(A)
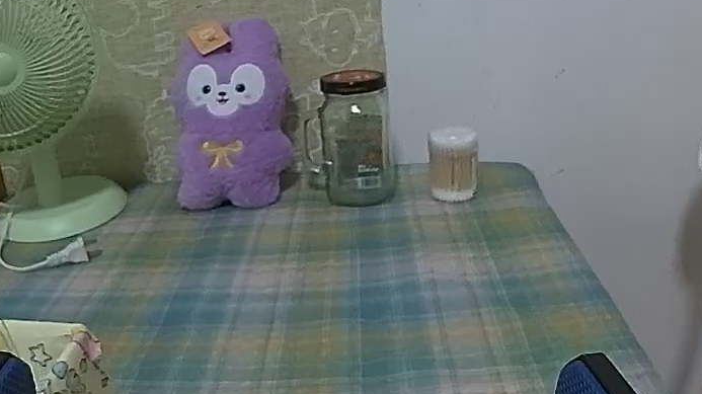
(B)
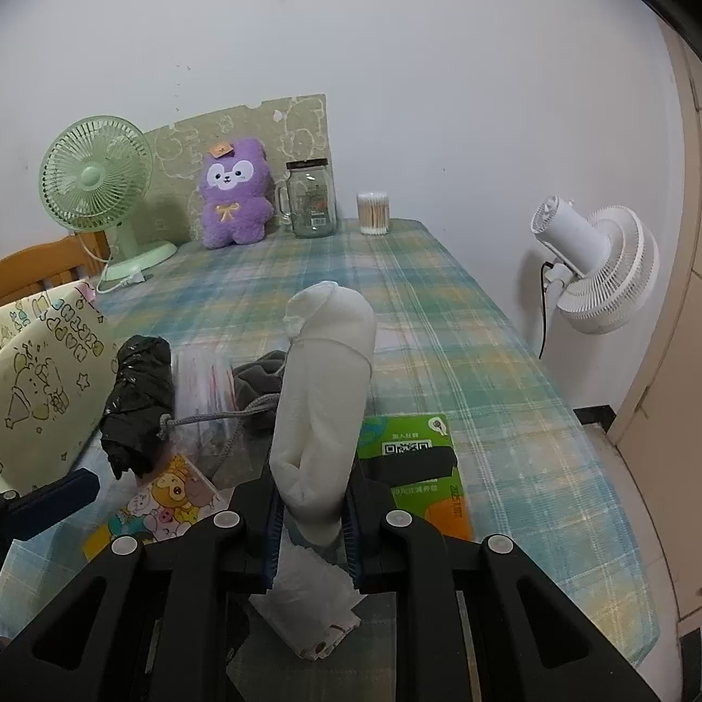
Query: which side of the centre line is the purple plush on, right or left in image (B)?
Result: left
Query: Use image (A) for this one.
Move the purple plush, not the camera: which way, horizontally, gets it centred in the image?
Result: right
